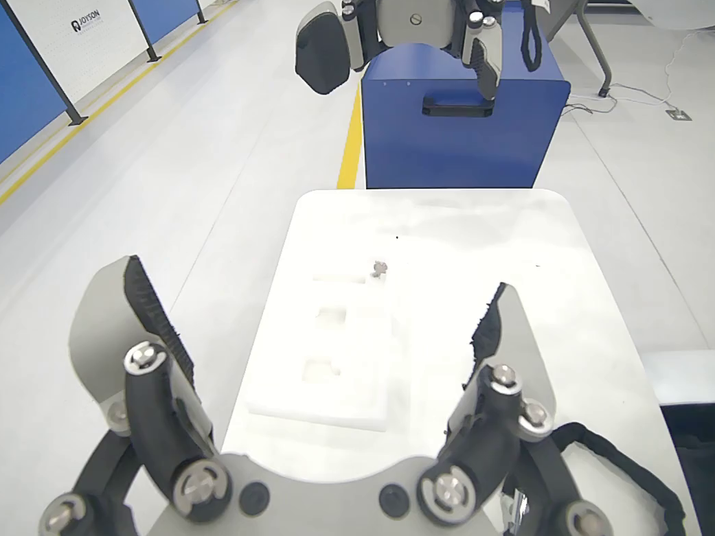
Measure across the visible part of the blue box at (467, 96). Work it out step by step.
Real size ≈ 40.7 cm
Opposite edges: (362, 101), (568, 93)
Size in the image = √((568 − 362)² + (101 − 93)²) = 206 px
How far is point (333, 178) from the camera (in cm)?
182.6
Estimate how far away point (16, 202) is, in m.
2.127
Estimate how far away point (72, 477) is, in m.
1.009
